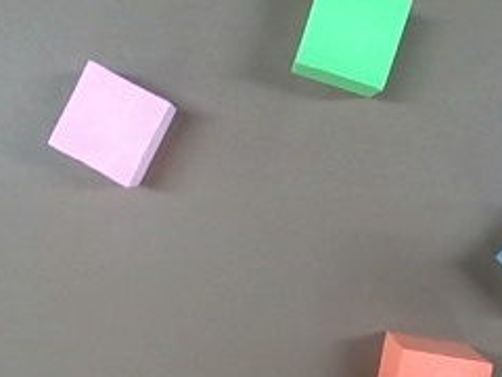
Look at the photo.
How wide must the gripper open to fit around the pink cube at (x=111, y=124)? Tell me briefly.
It's about 66 millimetres across.

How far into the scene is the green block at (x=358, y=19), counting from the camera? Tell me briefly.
That's 521 millimetres.

